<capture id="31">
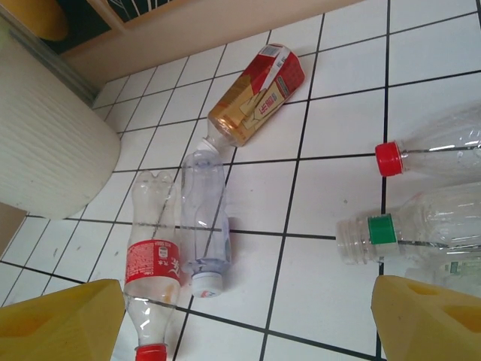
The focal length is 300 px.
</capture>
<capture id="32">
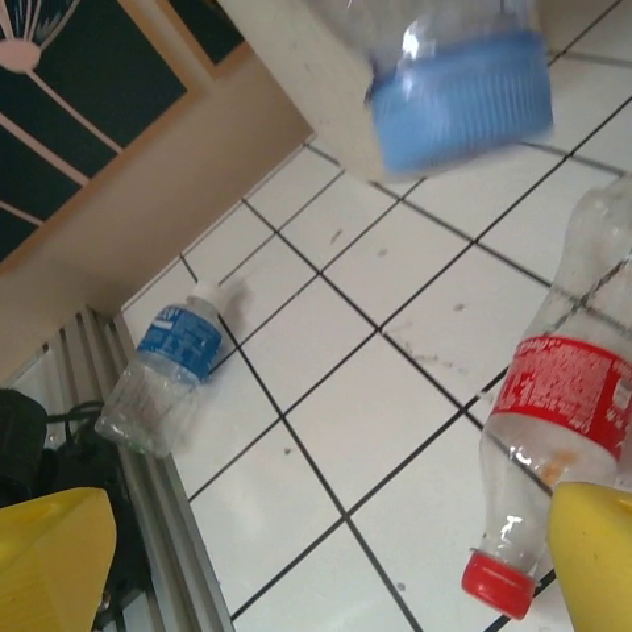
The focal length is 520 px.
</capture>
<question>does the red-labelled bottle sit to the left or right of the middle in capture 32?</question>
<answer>Right</answer>
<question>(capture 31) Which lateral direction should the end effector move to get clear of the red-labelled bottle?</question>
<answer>Right</answer>
